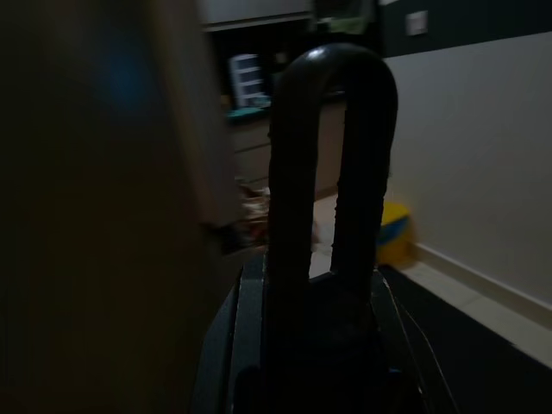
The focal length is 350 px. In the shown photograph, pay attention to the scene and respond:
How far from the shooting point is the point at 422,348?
0.074 m

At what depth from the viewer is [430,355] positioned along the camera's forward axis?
7.5cm

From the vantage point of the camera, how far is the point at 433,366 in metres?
0.072

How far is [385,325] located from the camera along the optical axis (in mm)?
76

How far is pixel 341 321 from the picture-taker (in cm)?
7.7

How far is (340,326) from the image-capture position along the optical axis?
7.6 cm
